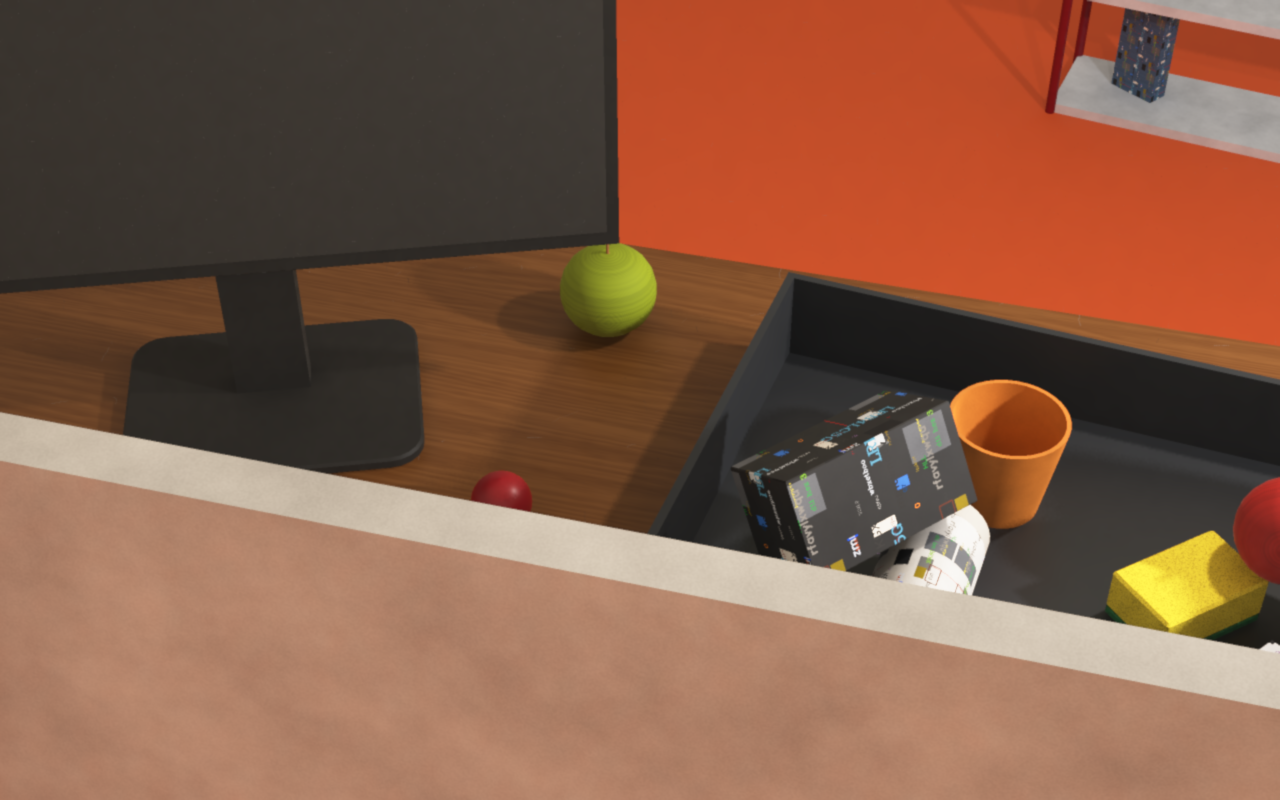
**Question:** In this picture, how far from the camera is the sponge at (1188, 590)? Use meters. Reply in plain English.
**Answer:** From the lens, the sponge at (1188, 590) is about 1.19 metres away.

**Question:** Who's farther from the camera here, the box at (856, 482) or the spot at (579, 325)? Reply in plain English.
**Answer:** Comparing how far the box at (856, 482) and the spot at (579, 325) are from the camera, the farther is the spot at (579, 325).

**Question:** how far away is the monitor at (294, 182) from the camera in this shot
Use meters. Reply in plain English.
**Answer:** The z-distance from the camera to the monitor at (294, 182) is 1.27 metres.

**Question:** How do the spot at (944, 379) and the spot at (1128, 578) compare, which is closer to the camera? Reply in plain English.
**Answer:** Looking at the spot at (944, 379) and the spot at (1128, 578), what sits nearer the lens is the spot at (1128, 578).

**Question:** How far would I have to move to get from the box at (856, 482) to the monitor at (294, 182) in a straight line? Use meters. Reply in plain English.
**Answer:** The vector from the box at (856, 482) to the monitor at (294, 182) has a length of 0.44 metres.

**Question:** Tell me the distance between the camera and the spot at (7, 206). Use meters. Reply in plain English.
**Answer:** Measured from the camera, the spot at (7, 206) is 1.25 metres away.

